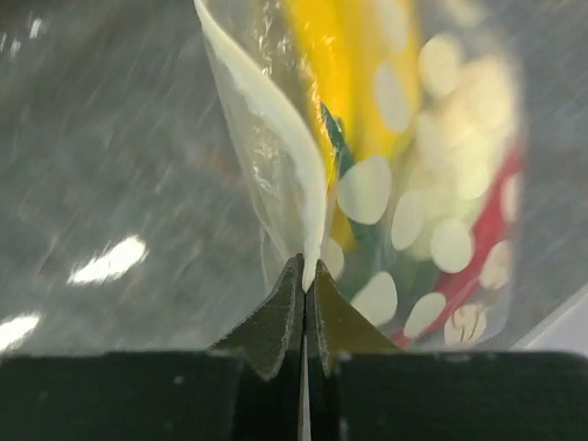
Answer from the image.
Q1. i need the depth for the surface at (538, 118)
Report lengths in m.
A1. Approximately 0.356 meters.

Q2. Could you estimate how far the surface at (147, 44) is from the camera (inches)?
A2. Approximately 10.9 inches.

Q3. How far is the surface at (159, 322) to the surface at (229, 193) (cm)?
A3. Approximately 9.1 centimeters.

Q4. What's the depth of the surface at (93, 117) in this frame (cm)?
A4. Approximately 27.2 centimeters.

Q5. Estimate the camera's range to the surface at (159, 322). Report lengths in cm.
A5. Approximately 28.6 centimeters.

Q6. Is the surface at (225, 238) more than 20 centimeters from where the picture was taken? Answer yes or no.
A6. Yes.

